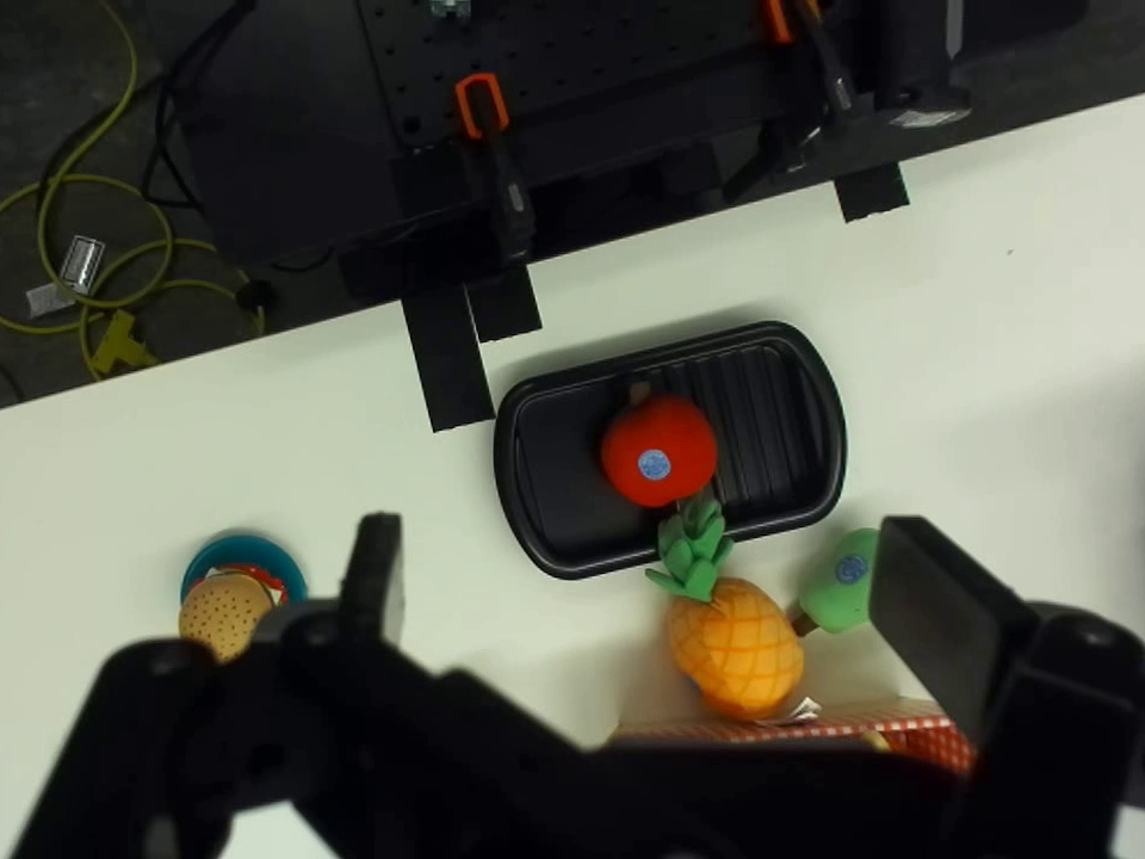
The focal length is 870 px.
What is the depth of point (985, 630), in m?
0.125
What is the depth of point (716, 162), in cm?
129.8
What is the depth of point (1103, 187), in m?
0.650
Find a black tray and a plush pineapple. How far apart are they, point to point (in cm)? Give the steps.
Black tray: at (750, 371), depth ≈ 65.6 cm
Plush pineapple: at (734, 642), depth ≈ 59.6 cm
Difference in the image plane ≈ 19.1 cm
Depth difference = 65.6 - 59.6 = 6.0 cm
Distance = sqrt(difference in the image plane^2 + depth difference^2) = sqrt(19.1^2 + 6.0^2) = 20.0 cm
